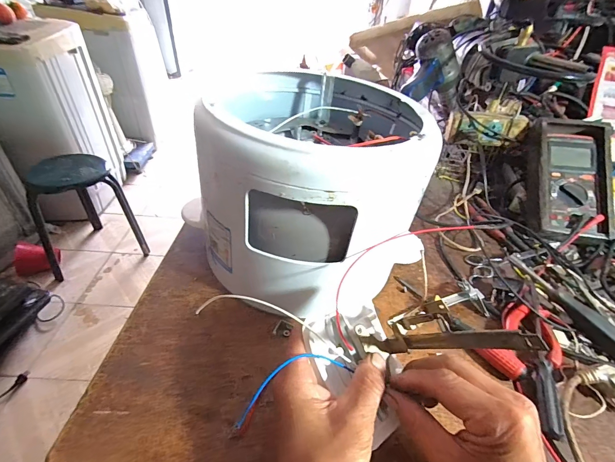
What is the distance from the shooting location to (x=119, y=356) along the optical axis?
1.026 feet

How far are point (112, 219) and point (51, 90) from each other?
63.2cm

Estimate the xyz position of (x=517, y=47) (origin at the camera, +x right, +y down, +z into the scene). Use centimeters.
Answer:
(35.6, -31.1, 54.8)

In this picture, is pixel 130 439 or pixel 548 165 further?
pixel 548 165

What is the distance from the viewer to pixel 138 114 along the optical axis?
6.622 feet

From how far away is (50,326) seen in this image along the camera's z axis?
3.708 feet

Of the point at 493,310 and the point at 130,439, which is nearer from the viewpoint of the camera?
the point at 130,439

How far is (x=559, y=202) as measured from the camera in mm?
534

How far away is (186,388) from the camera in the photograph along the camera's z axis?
0.295 metres

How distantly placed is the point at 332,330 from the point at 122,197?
127.9cm

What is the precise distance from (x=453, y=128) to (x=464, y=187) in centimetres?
11.7

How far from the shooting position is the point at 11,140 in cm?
125.9

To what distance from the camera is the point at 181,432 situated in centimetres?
27.1

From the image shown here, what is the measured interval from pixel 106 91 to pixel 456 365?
7.186 feet

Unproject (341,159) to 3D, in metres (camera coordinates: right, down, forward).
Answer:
(0.027, -0.057, 0.259)

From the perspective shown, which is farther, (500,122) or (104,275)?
(104,275)

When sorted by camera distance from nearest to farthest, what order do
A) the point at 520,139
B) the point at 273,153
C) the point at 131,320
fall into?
the point at 273,153
the point at 131,320
the point at 520,139

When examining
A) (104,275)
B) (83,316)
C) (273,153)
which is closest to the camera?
(273,153)

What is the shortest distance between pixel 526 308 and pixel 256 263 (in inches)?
13.28

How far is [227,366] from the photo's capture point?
32.1 cm

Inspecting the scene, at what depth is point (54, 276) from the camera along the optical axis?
1.326 meters

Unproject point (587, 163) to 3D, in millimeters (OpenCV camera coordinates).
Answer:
(467, -113, 539)

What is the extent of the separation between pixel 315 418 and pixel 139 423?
15.7cm
